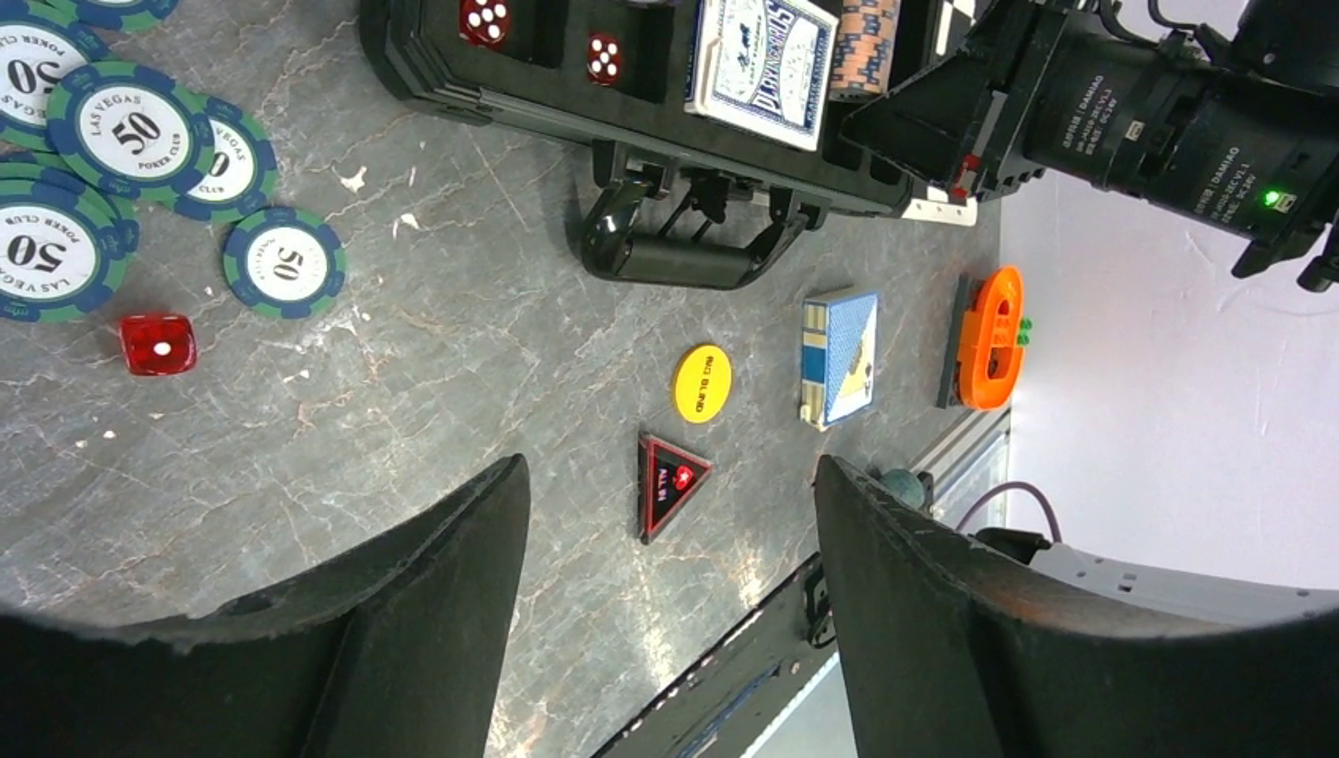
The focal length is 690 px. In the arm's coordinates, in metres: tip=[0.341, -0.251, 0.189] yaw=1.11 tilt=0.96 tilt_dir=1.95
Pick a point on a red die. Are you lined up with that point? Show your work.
Red die: at (155, 335)
Going straight down, the gripper lands at: (369, 355)
Gap right in the picture ≈ -0.069 m
Gap up in the picture ≈ 0.018 m
Picture right, in the arm's axes = (cos(yaw), sin(yaw)) = (cos(1.11), sin(1.11)) = (0.445, 0.896)
Picture up, in the arm's axes = (-sin(yaw), cos(yaw)) = (-0.896, 0.445)
Move = gap right * picture right + gap up * picture up = -0.069 * (0.445, 0.896) + 0.018 * (-0.896, 0.445) = (-0.047, -0.054) m
New position = tip + move = (0.341, -0.251) + (-0.047, -0.054) = (0.294, -0.305) m
Length of the move = sqrt((-0.047)^2 + (-0.054)^2) = 0.072 m
Lined up (within 0.02 m)? 0.072 >= 0.02, so no
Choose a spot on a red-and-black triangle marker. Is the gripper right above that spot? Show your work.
Red-and-black triangle marker: at (671, 477)
Going straight down, the gripper lands at: (369, 355)
Gap right in the picture ≈ 0.165 m
Gap up in the picture ≈ -0.096 m
Picture right, in the arm's axes = (cos(yaw), sin(yaw)) = (cos(1.11), sin(1.11)) = (0.445, 0.896)
Picture up, in the arm's axes = (-sin(yaw), cos(yaw)) = (-0.896, 0.445)
Move = gap right * picture right + gap up * picture up = 0.165 * (0.445, 0.896) + (-0.096) * (-0.896, 0.445) = (0.159, 0.105) m
New position = tip + move = (0.341, -0.251) + (0.159, 0.105) = (0.500, -0.146) m
Length of the move = sqrt(0.159^2 + 0.105^2) = 0.191 m
Lined up (within 0.02 m)? 0.191 >= 0.02, so no
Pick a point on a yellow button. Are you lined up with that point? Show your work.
Yellow button: at (705, 378)
Going straight down, the gripper lands at: (369, 355)
Gap right in the picture ≈ 0.194 m
Gap up in the picture ≈ -0.041 m
Picture right, in the arm's axes = (cos(yaw), sin(yaw)) = (cos(1.11), sin(1.11)) = (0.445, 0.896)
Picture up, in the arm's axes = (-sin(yaw), cos(yaw)) = (-0.896, 0.445)
Move = gap right * picture right + gap up * picture up = 0.194 * (0.445, 0.896) + (-0.041) * (-0.896, 0.445) = (0.123, 0.156) m
New position = tip + move = (0.341, -0.251) + (0.123, 0.156) = (0.464, -0.095) m
Length of the move = sqrt(0.123^2 + 0.156^2) = 0.199 m
Lined up (within 0.02 m)? 0.199 >= 0.02, so no
